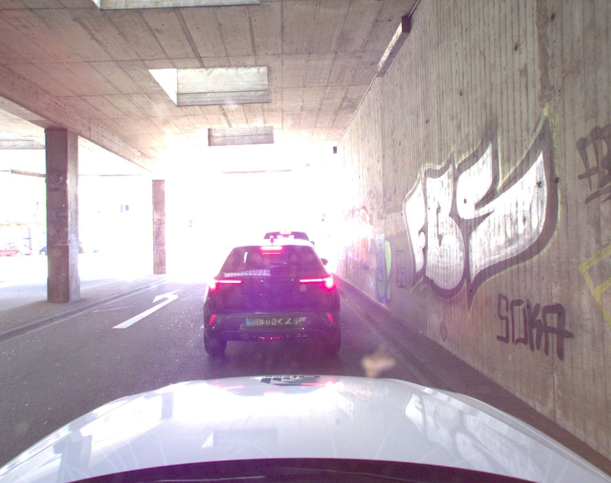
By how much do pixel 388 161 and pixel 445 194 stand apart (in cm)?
257

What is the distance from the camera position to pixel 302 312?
4.46 meters

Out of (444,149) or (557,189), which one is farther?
(444,149)

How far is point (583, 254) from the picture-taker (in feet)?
8.56

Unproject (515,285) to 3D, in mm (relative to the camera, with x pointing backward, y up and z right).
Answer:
(-3346, -388, 1849)

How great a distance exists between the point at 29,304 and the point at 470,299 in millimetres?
9092

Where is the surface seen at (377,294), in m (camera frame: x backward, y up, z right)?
(-8.15, -1.15, 1.56)

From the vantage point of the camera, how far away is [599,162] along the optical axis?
2474mm

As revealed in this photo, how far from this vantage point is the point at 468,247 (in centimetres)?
416

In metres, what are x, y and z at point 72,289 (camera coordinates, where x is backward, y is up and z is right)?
(-8.31, -1.13, -5.53)

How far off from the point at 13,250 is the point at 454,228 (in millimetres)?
53393

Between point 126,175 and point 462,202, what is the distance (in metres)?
16.9

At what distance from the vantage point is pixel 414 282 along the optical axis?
19.1 ft

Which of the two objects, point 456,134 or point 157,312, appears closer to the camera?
point 456,134

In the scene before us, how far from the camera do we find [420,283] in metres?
5.58

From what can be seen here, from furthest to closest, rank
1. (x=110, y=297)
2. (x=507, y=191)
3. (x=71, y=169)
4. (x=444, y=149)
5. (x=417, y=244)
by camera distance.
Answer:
(x=110, y=297), (x=71, y=169), (x=417, y=244), (x=444, y=149), (x=507, y=191)

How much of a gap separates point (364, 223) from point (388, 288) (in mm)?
2486

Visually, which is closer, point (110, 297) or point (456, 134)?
point (456, 134)

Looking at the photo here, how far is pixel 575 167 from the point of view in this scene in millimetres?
2650

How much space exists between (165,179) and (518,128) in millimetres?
14527

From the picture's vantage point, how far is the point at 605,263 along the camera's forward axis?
95.9 inches

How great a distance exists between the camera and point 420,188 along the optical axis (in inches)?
219

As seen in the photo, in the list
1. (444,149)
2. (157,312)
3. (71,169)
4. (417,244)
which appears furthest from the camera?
(71,169)
